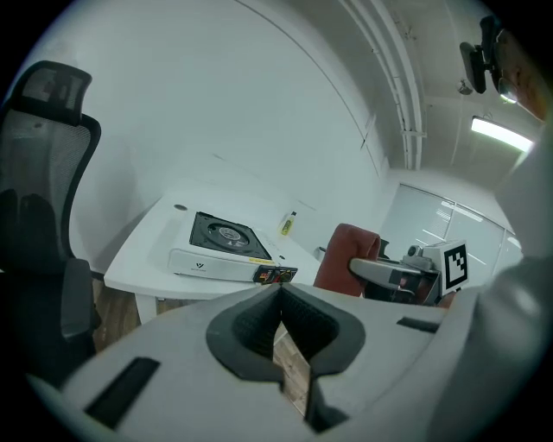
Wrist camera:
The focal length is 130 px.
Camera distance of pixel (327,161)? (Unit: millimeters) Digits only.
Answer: 1105
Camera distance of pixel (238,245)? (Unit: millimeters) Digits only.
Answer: 348
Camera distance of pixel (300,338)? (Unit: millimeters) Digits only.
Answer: 74
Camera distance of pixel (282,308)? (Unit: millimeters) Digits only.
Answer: 95
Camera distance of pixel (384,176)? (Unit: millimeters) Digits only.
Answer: 2026
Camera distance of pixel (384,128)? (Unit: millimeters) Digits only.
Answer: 1511
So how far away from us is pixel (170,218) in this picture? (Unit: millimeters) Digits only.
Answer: 431
